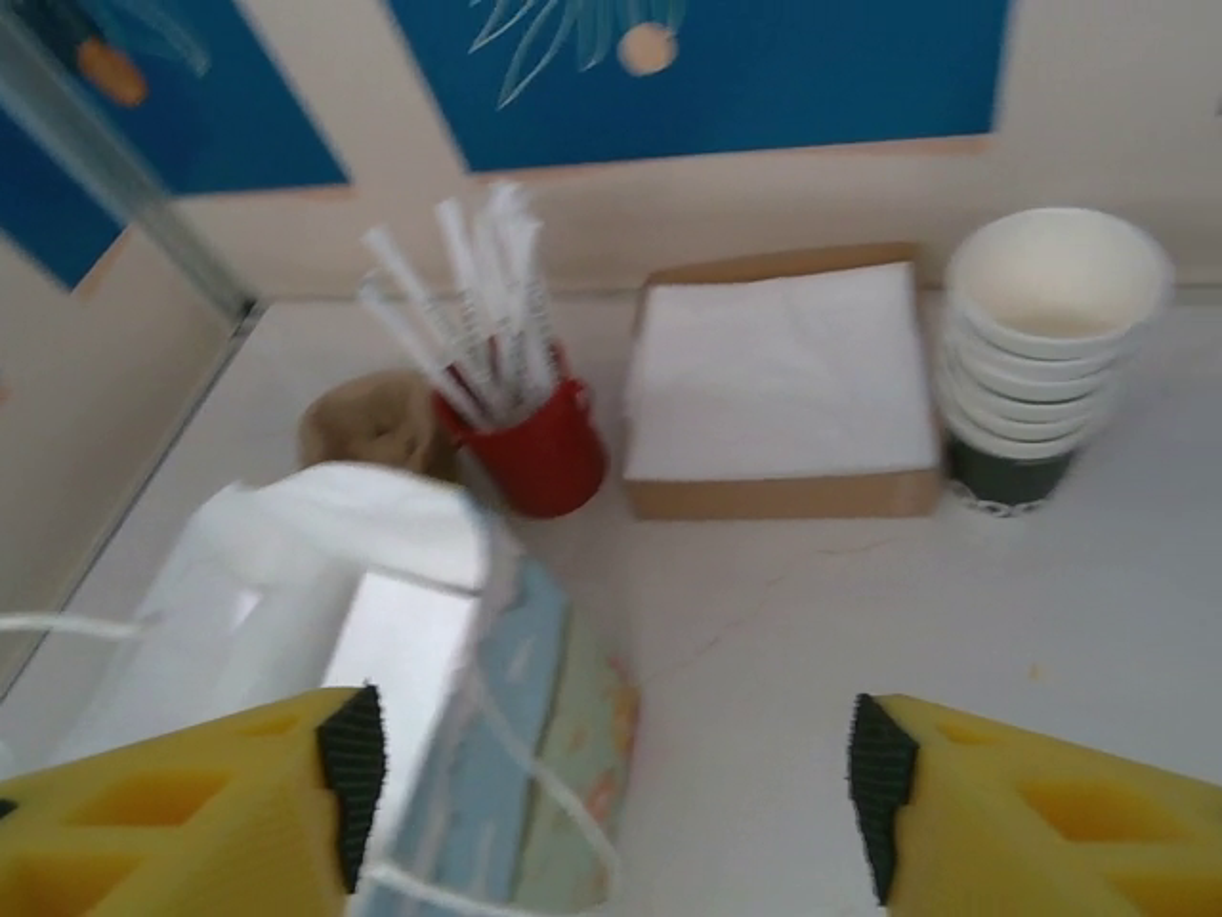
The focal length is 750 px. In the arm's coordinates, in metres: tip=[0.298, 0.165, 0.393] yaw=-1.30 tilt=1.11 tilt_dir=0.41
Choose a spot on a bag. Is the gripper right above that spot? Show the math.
Bag: at (308, 612)
Going straight down, the gripper lands: below the picture
Gap right in the picture ≈ -0.204 m
Gap up in the picture ≈ 0.121 m
Picture right, in the arm's axes = (cos(yaw), sin(yaw)) = (cos(-1.30), sin(-1.30)) = (0.267, -0.964)
Picture up, in the arm's axes = (-sin(yaw), cos(yaw)) = (0.964, 0.267)
Move = gap right · picture right + gap up · picture up = -0.204 · (0.267, -0.964) + 0.121 · (0.964, 0.267) = (0.062, 0.229) m
New position = tip + move = (0.298, 0.165) + (0.062, 0.229) = (0.360, 0.394) m
Distance to move = √(0.062² + 0.229²) = 0.237 m
Lined up (within 0.02 m)? 0.237 ≥ 0.02, so no
